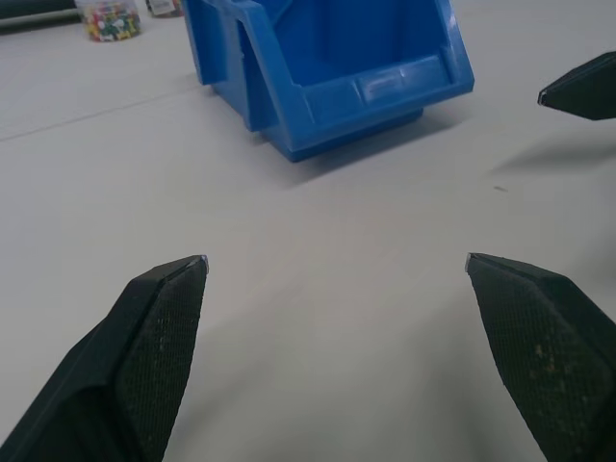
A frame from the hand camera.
- distance from camera to the surface at column 191, row 283: 8.9 centimeters
- distance from camera to the surface at column 440, row 131: 23.1 centimeters
- the surface at column 599, row 169 depth estimate: 19.4 centimeters
- dist the surface at column 440, row 131 to the surface at column 419, row 38: 5.6 centimeters
- the surface at column 335, row 19 range from camera: 27.5 centimeters
- depth to the surface at column 577, row 103: 16.9 centimeters
- the surface at column 419, row 38 distance to camera: 22.0 centimeters
